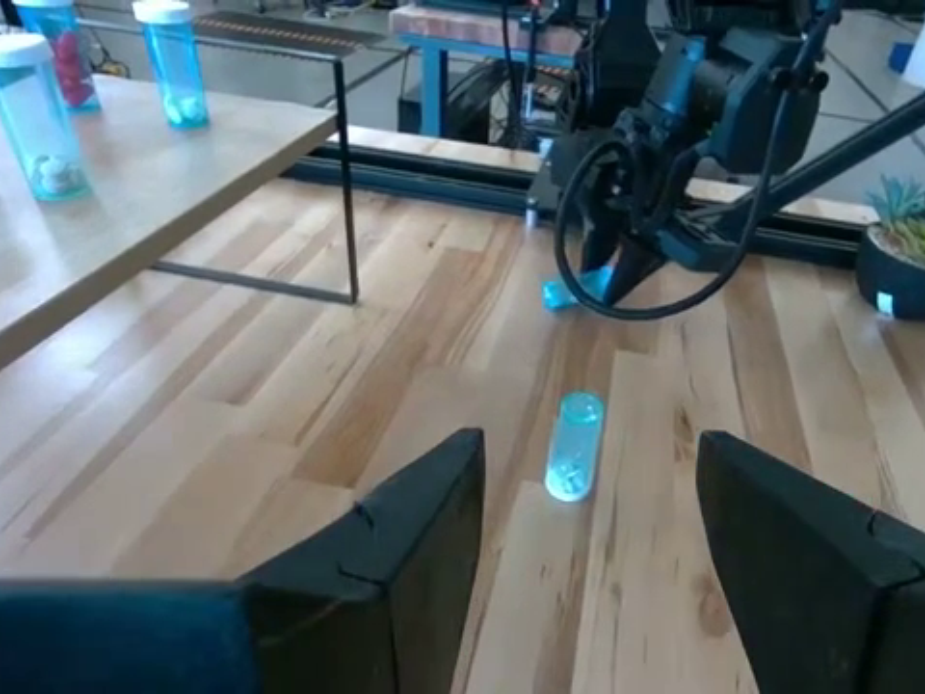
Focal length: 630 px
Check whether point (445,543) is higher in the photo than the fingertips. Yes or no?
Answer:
No.
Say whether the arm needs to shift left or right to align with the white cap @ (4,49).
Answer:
Left, as far as I can tell.
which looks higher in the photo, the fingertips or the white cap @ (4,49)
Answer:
In the photo, the white cap @ (4,49) appears higher than the fingertips.
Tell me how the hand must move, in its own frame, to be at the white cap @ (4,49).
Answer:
Go 8.7 in to the left, 3.3 in up and 6.6 in forward.
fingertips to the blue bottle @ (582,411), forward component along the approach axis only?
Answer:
The blue bottle @ (582,411) is 7.6 in ahead.
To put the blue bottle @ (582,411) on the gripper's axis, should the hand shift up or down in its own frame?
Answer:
Shift down.
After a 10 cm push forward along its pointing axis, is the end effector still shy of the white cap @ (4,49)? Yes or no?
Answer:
Yes.
